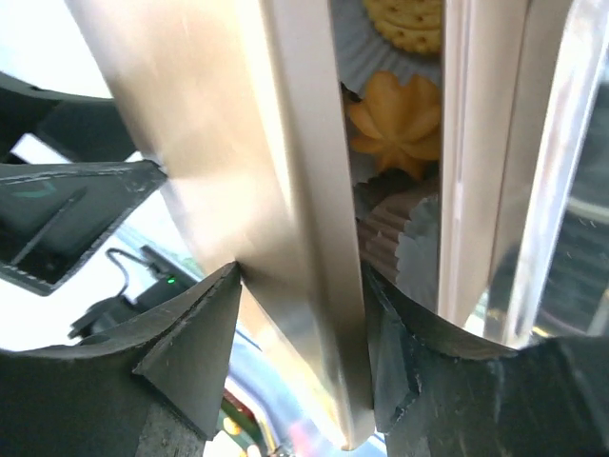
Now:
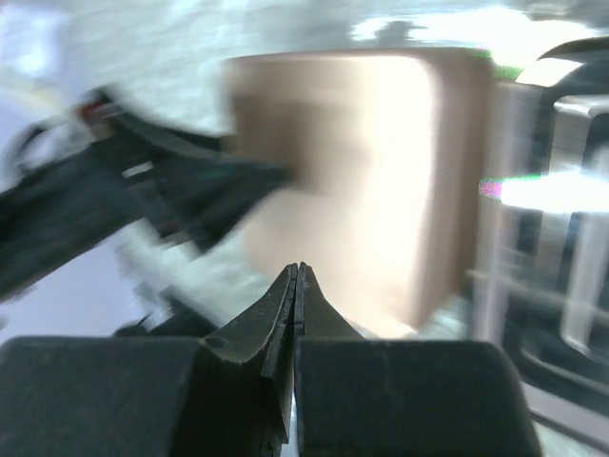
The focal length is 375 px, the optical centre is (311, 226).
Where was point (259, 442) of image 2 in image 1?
on the gripper
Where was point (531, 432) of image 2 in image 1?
on the gripper
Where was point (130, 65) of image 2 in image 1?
out of view
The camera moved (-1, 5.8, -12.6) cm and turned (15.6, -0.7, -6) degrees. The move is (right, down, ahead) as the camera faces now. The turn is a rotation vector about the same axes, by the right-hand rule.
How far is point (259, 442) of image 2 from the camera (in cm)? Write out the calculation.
In image 1: it moves with the camera, so can't triangulate
Depth ≈ 7.0 cm
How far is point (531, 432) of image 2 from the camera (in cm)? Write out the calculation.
In image 1: it moves with the camera, so can't triangulate
Depth ≈ 3.0 cm
